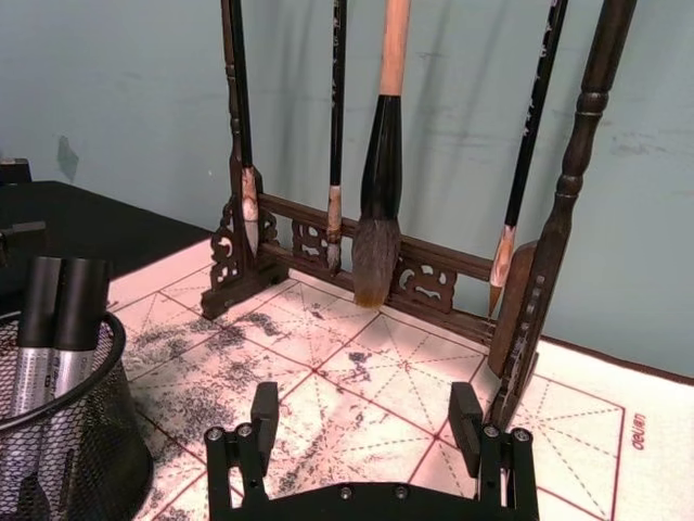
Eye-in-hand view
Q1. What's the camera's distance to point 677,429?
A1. 27.5 cm

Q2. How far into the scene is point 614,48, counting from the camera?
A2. 18.4 cm

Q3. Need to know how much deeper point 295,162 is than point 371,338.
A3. 9.1 cm

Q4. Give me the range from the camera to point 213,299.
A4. 37.2 cm

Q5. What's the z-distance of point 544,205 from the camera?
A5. 33.6 cm

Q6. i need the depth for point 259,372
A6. 31.7 cm

